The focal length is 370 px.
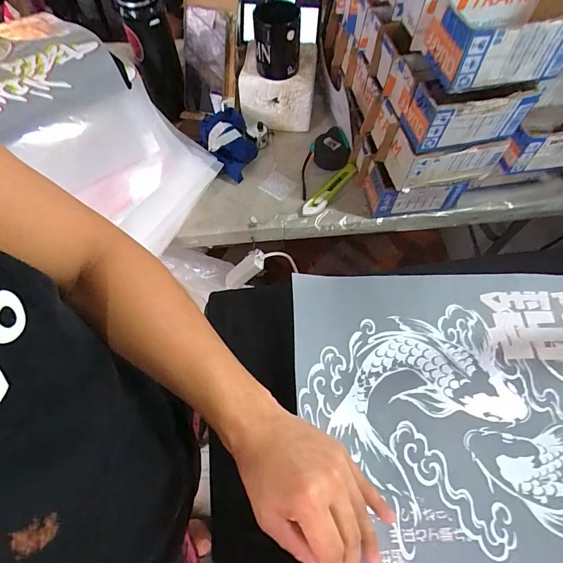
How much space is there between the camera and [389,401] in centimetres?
39.5

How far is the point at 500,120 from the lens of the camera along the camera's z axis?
50.4 cm

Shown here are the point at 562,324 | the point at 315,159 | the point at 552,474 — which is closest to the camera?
the point at 552,474

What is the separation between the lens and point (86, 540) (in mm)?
240

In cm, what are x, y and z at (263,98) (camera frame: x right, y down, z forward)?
(-3.5, -36.4, 73.2)

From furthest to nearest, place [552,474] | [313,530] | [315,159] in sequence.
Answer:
[315,159] > [552,474] > [313,530]

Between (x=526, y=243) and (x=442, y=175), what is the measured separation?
41.2 cm

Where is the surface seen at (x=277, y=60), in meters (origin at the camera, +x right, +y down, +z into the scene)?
(-0.008, -0.428, 0.713)

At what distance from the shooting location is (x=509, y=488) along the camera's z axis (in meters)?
0.36

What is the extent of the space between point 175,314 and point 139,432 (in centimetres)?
11.0

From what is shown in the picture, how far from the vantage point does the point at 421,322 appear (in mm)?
437

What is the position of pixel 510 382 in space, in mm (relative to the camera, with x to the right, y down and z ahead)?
(252, 111, 404)

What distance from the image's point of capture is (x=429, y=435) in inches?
14.92

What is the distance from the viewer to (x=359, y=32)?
636 millimetres

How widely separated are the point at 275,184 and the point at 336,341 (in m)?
0.40

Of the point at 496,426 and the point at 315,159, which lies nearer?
the point at 496,426

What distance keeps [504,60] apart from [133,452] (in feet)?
1.88

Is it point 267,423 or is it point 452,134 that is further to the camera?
point 452,134

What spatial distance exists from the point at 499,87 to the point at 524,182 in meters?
0.32

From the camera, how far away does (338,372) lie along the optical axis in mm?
405

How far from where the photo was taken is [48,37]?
1.933ft

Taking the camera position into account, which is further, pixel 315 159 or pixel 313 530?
pixel 315 159

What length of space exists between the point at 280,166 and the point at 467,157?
1.157 ft
